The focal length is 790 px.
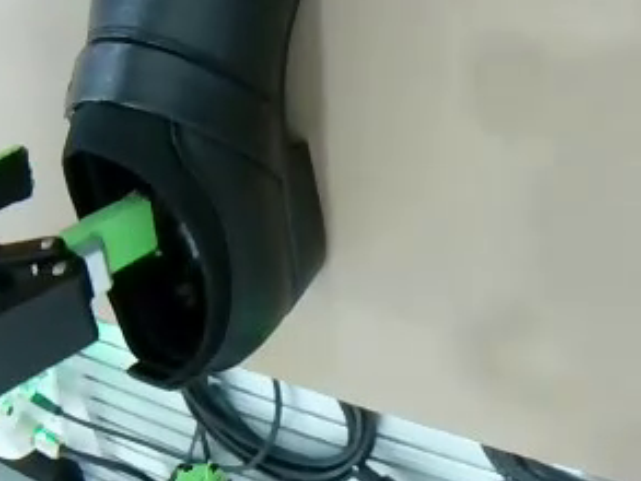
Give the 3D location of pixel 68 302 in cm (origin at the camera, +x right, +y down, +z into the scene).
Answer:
(-7.9, 1.8, 24.1)

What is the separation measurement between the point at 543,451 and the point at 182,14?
10.15 inches

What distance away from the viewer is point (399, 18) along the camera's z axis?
0.952 feet

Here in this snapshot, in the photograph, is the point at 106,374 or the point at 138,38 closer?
the point at 138,38

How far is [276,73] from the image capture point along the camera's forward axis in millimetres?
285

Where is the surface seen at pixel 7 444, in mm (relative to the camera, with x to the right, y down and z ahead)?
(-344, 212, 798)

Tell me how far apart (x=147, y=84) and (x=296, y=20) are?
0.084m

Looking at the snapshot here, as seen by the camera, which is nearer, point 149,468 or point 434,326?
point 434,326

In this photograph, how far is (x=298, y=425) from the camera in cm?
67.1

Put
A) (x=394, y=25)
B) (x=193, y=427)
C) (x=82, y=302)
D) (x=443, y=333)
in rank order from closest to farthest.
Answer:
(x=82, y=302)
(x=394, y=25)
(x=443, y=333)
(x=193, y=427)

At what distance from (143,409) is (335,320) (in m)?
0.457

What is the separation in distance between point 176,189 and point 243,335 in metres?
0.070

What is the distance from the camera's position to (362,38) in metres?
0.302

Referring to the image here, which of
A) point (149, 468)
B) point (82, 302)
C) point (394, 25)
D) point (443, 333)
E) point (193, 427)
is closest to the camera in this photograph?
point (82, 302)

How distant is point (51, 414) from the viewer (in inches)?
31.07

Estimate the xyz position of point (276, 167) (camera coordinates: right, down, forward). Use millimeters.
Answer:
(-16, -27, 291)

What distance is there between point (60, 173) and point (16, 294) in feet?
0.691

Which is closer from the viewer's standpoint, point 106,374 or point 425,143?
point 425,143

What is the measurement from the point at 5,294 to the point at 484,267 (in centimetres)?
19.1

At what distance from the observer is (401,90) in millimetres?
305

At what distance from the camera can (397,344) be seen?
1.222 ft

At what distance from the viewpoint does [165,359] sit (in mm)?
309

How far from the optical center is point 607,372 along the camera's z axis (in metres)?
0.322
